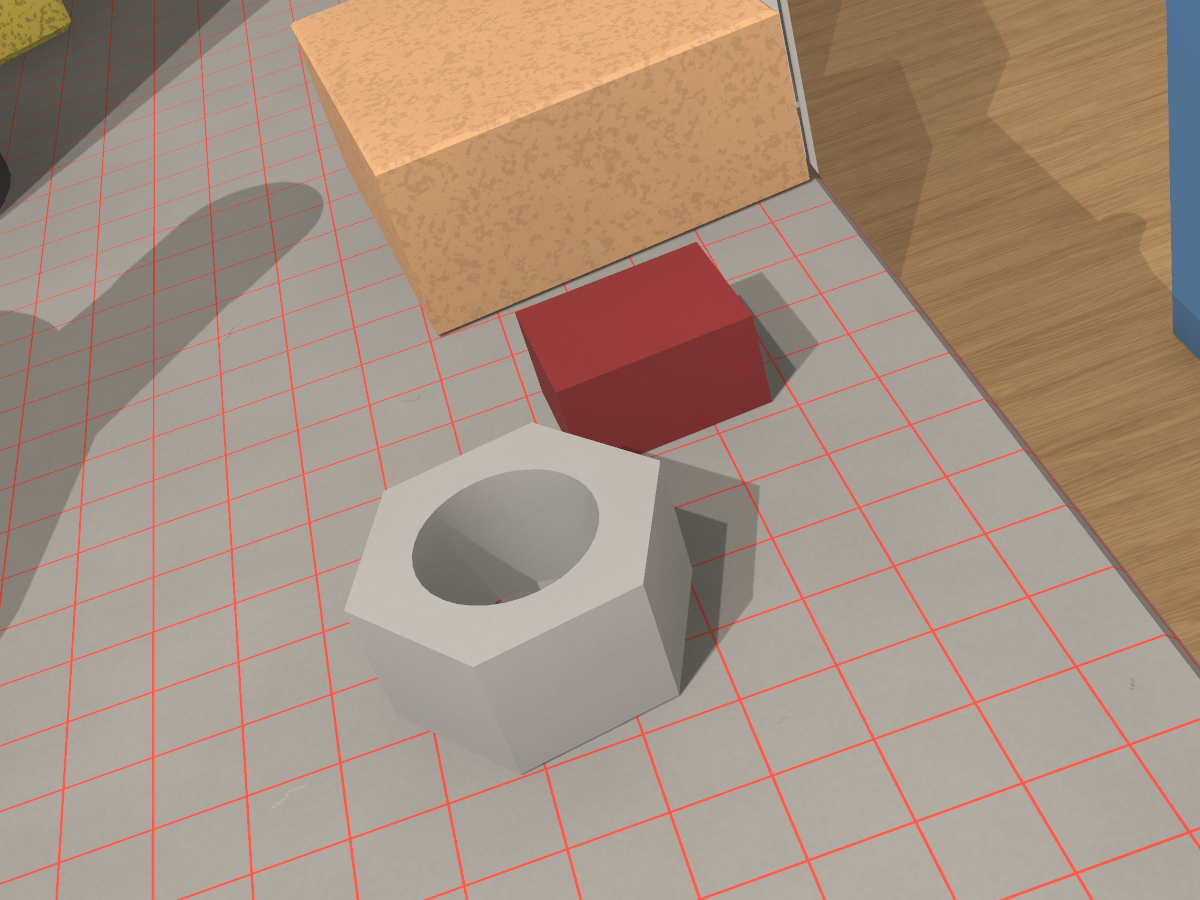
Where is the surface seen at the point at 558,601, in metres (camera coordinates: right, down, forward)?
(-0.005, 0.018, 0.185)

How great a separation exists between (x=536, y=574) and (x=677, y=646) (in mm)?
29

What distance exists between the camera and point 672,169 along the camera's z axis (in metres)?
0.271

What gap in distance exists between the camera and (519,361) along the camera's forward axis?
0.859 feet

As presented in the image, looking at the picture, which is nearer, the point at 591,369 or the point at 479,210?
the point at 591,369

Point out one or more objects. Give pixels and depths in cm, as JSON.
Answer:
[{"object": "nut", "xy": [544, 641], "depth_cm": 18.2}]

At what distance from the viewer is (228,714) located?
21.4 centimetres

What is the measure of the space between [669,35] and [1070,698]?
0.447 ft

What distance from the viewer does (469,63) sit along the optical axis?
0.902 ft

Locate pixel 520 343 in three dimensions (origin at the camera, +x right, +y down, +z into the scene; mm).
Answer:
(-14, -18, 266)

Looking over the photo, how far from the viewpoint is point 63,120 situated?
39.4 centimetres

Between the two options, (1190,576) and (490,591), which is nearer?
(490,591)

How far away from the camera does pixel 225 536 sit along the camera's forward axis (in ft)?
0.804

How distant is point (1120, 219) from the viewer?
1702mm

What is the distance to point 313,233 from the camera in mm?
315

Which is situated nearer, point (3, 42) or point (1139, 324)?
point (3, 42)

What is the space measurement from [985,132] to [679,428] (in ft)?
5.835

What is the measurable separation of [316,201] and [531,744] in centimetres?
16.9
